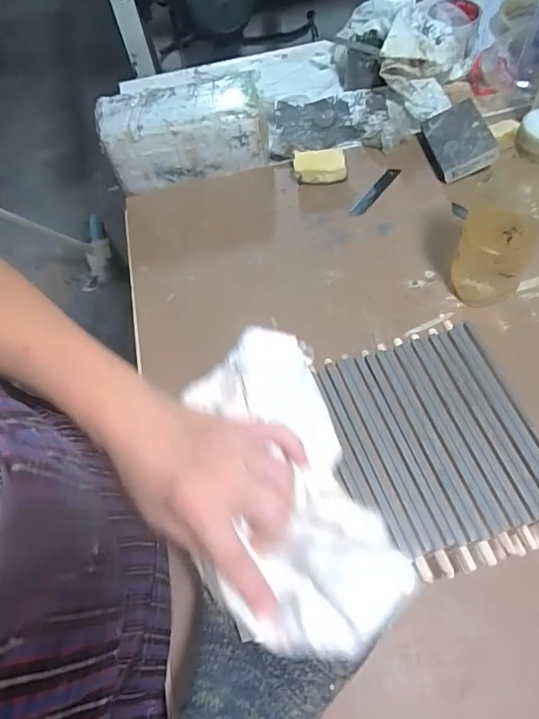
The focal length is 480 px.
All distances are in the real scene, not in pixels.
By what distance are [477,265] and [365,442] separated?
0.245 metres

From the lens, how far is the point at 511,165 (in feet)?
1.327

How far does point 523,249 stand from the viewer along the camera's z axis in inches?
17.16

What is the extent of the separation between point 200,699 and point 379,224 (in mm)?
519

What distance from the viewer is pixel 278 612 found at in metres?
0.294

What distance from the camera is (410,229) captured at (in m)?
0.591

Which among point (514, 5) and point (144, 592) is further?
point (514, 5)

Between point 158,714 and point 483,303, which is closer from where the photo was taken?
point 158,714

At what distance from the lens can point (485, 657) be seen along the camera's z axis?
15.03 inches

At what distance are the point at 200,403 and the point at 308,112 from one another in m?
0.581

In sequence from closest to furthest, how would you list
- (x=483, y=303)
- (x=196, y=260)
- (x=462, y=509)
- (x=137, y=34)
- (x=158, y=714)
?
(x=462, y=509), (x=158, y=714), (x=483, y=303), (x=196, y=260), (x=137, y=34)

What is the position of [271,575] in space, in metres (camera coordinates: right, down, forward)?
(0.002, 0.136, 0.302)

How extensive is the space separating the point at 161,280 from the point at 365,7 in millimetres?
577

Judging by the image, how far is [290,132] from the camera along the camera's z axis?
728mm

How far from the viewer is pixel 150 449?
0.312m

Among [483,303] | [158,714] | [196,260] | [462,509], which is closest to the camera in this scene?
[462,509]

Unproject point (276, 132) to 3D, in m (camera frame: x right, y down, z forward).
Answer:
(0.011, -0.349, 0.735)

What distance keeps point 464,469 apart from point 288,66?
0.744 m

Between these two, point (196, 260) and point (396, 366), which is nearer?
point (396, 366)

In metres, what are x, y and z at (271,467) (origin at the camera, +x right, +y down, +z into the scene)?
(0.002, 0.068, 0.302)

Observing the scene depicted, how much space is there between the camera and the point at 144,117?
61.6cm

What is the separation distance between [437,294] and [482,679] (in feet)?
1.206

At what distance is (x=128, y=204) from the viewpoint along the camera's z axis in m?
0.674
